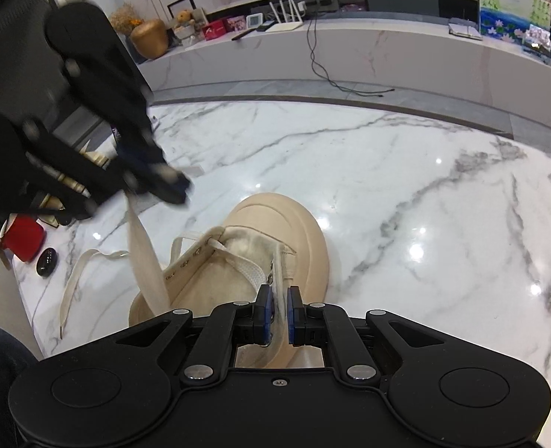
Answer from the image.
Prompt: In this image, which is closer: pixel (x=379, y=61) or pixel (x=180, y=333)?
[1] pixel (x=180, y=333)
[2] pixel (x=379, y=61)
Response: 1

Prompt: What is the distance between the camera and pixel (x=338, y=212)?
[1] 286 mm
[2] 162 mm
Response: 1

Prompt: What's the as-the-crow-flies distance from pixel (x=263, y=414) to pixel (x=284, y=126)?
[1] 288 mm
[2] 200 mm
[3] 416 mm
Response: 3

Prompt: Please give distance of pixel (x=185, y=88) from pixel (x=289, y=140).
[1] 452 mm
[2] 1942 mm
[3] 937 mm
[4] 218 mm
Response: 2

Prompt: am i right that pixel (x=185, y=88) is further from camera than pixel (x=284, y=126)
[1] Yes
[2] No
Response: 1

